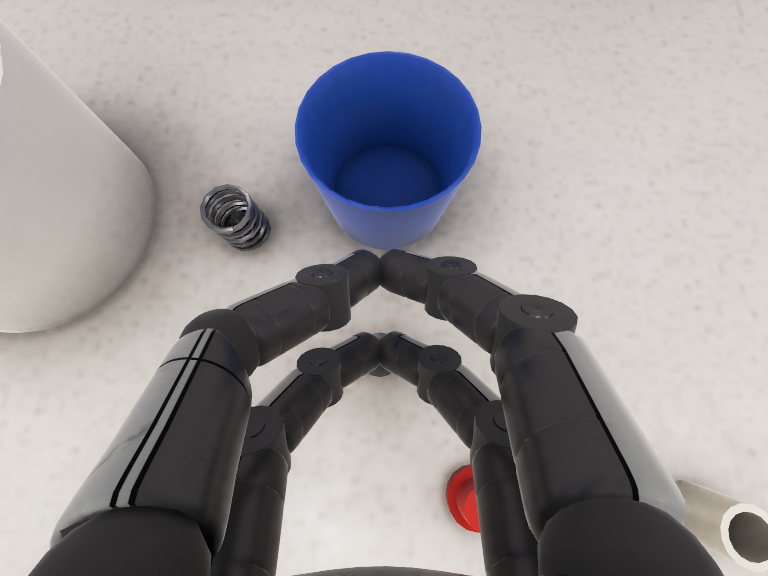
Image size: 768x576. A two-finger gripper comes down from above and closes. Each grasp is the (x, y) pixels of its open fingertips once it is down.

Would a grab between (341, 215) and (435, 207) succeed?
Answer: No

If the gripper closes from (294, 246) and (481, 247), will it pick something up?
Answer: No

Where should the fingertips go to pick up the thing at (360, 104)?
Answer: [[311, 194], [463, 196]]

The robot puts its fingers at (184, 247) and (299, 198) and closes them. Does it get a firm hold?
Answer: No

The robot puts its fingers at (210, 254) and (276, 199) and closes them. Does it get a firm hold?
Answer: Yes

